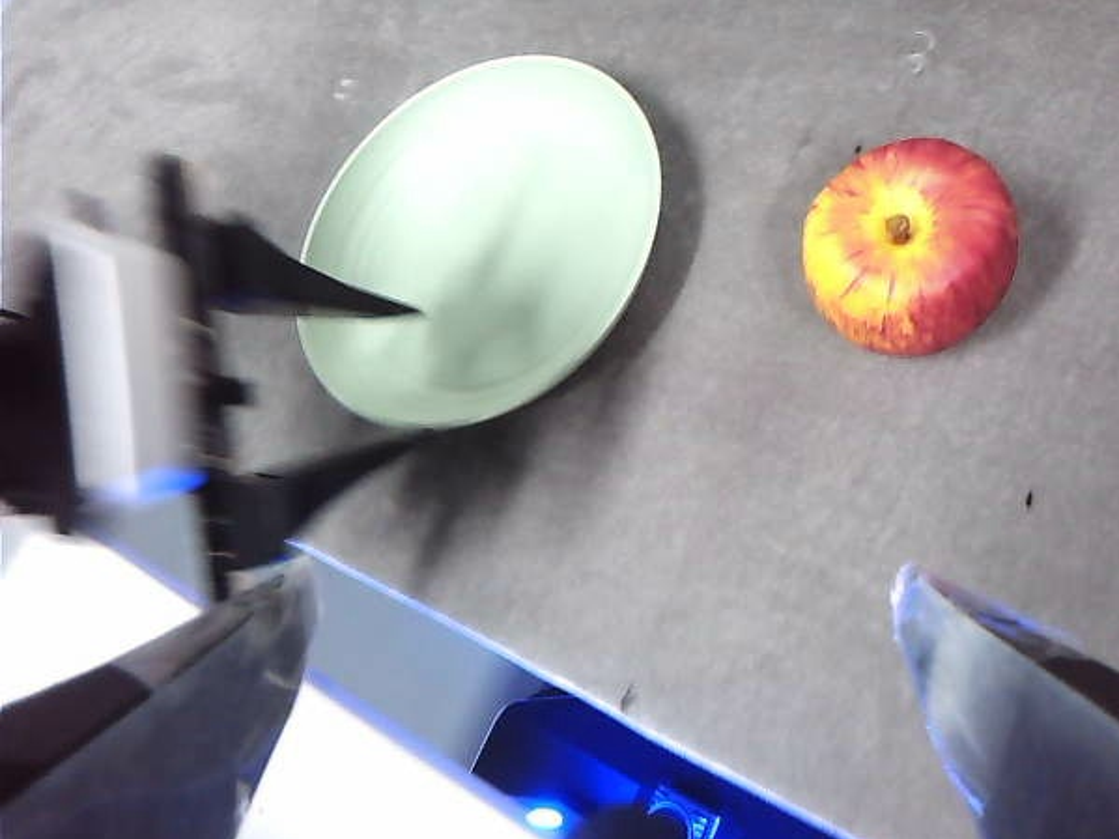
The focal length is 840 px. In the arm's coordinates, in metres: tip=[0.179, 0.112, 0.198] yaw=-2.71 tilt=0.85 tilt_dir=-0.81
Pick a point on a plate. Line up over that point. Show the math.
Plate: at (505, 223)
Spot straight below the gripper: (800, 711)
Error right in the image ≈ -0.127 m
Error up in the image ≈ 0.241 m
Image right, in the arm's axes = (cos(yaw), sin(yaw)) = (cos(-2.71), sin(-2.71)) = (-0.908, -0.418)
Image up, in the arm's axes = (-sin(yaw), cos(yaw)) = (0.418, -0.908)
Move = error right * image right + error up * image up = -0.127 * (-0.908, -0.418) + 0.241 * (0.418, -0.908) = (0.216, -0.166) m
Target = tip + move = (0.179, 0.112) + (0.216, -0.166) = (0.395, -0.054) m
Length of the move = sqrt(0.216^2 + (-0.166)^2) = 0.272 m
Lined up already (within 0.02 m)? 0.272 >= 0.02, so no
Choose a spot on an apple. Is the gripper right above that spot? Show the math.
Apple: at (912, 245)
Spot straight below the gripper: (800, 711)
Error right in the image ≈ 0.059 m
Error up in the image ≈ 0.138 m
Image right, in the arm's axes = (cos(yaw), sin(yaw)) = (cos(-2.71), sin(-2.71)) = (-0.908, -0.418)
Image up, in the arm's axes = (-sin(yaw), cos(yaw)) = (0.418, -0.908)
Move = error right * image right + error up * image up = 0.059 * (-0.908, -0.418) + 0.138 * (0.418, -0.908) = (0.004, -0.150) m
Target = tip + move = (0.179, 0.112) + (0.004, -0.150) = (0.183, -0.038) m
Length of the move = sqrt(0.004^2 + (-0.150)^2) = 0.150 m
Lined up (within 0.02 m)? 0.150 >= 0.02, so no
